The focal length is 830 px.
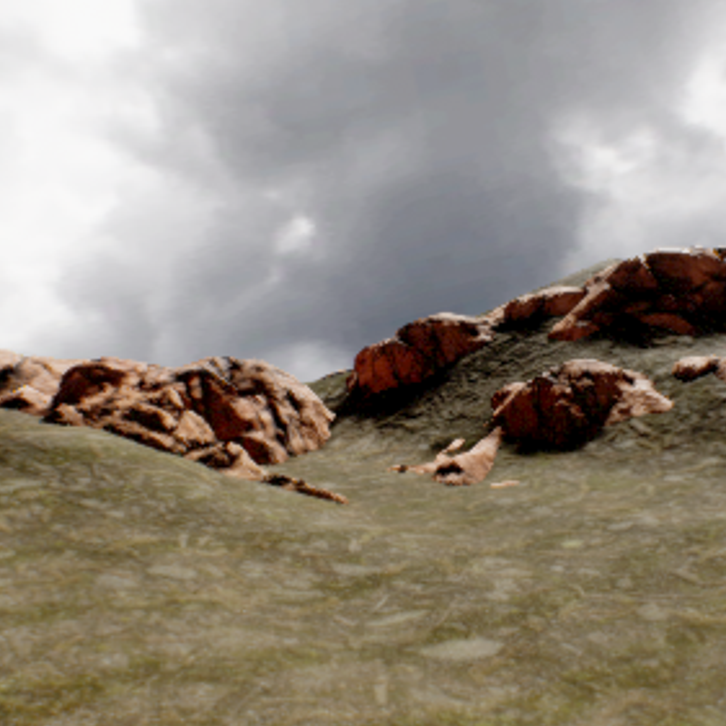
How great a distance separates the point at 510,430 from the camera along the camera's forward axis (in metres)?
34.0

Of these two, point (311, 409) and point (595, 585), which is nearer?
point (595, 585)

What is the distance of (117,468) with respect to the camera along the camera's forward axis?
2516cm

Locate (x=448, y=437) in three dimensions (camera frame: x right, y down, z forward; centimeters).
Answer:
(396, 334, 3637)

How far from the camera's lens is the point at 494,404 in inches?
1435

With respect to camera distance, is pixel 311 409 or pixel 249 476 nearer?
pixel 249 476

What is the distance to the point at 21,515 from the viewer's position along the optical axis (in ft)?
69.6

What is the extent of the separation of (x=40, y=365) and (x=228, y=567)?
193ft

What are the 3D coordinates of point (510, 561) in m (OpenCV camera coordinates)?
(3.73, 4.92, 20.24)

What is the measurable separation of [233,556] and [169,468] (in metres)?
6.45

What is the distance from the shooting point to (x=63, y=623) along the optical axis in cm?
1548

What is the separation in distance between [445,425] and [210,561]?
2043cm

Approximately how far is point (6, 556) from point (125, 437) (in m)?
11.8

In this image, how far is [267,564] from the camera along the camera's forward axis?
779 inches

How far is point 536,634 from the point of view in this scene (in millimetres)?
15865

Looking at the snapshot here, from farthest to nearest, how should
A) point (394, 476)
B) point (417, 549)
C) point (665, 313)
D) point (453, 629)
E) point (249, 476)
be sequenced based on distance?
1. point (665, 313)
2. point (394, 476)
3. point (249, 476)
4. point (417, 549)
5. point (453, 629)

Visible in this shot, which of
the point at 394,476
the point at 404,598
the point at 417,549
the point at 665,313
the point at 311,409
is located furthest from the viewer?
the point at 311,409

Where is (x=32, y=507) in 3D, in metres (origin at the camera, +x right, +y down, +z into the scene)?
(-7.91, 3.54, 21.72)

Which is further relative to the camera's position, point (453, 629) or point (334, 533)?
point (334, 533)

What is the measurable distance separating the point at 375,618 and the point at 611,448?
15.6 metres

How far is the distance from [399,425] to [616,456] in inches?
537

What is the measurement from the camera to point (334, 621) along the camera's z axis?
16.8 meters

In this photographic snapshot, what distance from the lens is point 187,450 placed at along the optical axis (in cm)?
3078
